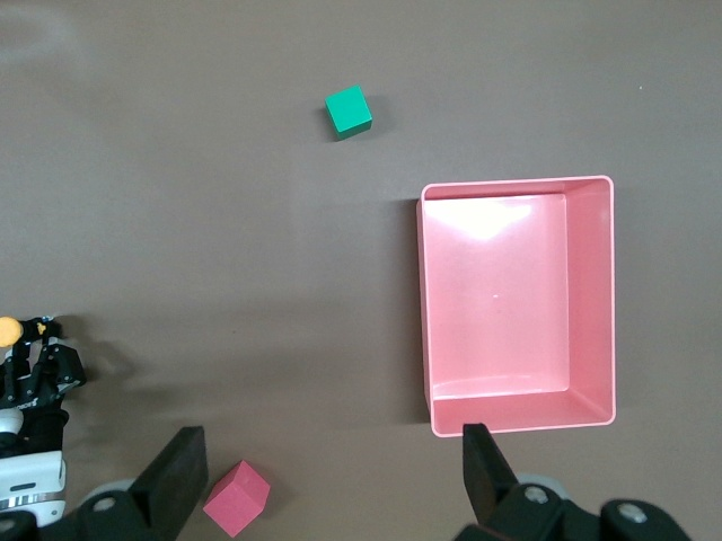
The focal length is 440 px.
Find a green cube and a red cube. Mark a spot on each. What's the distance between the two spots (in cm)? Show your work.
Green cube: pixel (350, 112), depth ≈ 57.2 cm
Red cube: pixel (236, 497), depth ≈ 59.7 cm
Difference across the image ≈ 54.5 cm
Depth difference = 59.7 − 57.2 = 2.5 cm
Distance = √(difference across the image² + depth difference²) = √(54.5² + 2.5²) = 54.6 cm
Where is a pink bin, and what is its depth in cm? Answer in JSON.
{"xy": [609, 304], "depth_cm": 57.2}
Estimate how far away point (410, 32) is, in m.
0.607
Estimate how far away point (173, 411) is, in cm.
64.1
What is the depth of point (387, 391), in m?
0.650
